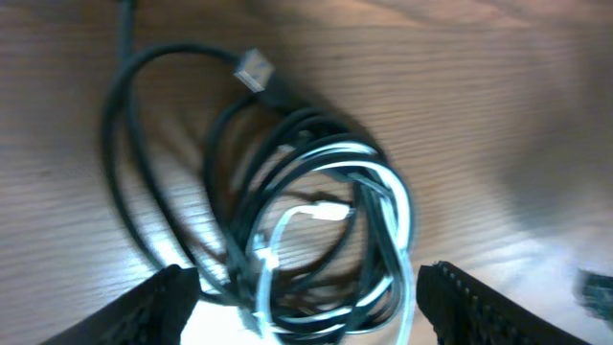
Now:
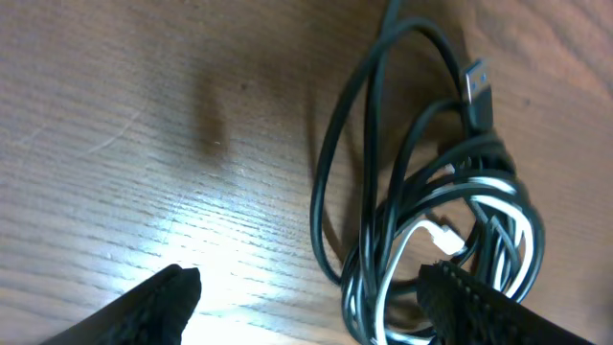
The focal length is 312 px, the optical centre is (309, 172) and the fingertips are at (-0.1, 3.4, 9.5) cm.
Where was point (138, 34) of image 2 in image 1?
out of view
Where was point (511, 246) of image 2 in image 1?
[384, 189]
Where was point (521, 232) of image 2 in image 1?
[384, 176]
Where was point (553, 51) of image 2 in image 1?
[334, 5]
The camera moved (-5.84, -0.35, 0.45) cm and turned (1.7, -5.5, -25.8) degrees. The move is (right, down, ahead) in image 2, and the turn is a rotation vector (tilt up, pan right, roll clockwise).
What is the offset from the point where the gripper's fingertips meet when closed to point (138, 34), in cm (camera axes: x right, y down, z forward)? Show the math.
Match in image 1: out of view, so can't triangulate
Depth by eye ~ 11.7 cm
Right of the camera ~ -6.5 cm
Down from the camera ~ -5.3 cm
Offset = (right, down, depth) - fingertips = (-6.5, -5.3, 11.7) - (-0.1, 3.4, 9.5) = (-6.4, -8.7, 2.2) cm
Between the fingers? no
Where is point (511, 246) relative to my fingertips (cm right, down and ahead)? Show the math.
Match in image 1: (384, 189)
Lens distortion: small
With the camera's turn undone = (384, 189) rotated by (-1.7, 5.5, 25.8) degrees = (398, 237)
Parallax in x = 398 - 511 = -113 px
Pixels from centre = 398 - 309 = 89 px
Depth = (focal length * move right - pixels from centre * move ahead) / parallax = (312 * (-5.84) - 89 * 0.45) / (-113) = (-1822.08 - 40.05) / (-113) = -1862.13 / (-113) = 16.5 cm
Right of the camera ~ 10.9 cm
Down from the camera ~ 4.0 cm
Offset = (right, down, depth) - fingertips = (10.9, 4.0, 16.5) - (-0.1, 3.4, 9.5) = (11.0, 0.6, 7.0) cm
Between the fingers? no
